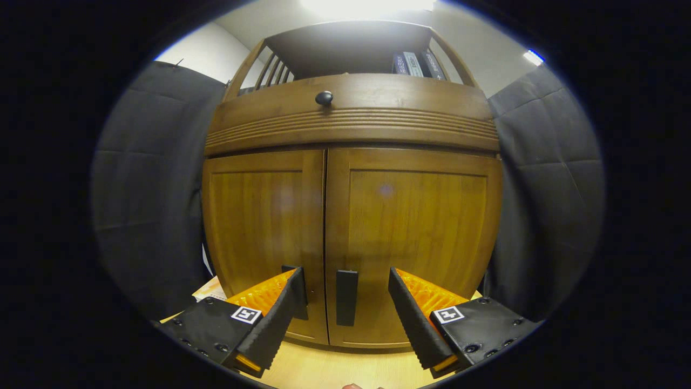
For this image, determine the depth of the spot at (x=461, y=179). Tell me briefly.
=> Close to 196 millimetres.
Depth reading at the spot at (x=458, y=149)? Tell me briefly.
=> I'd say 199 millimetres.
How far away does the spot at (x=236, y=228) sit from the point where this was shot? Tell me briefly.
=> That's 253 millimetres.
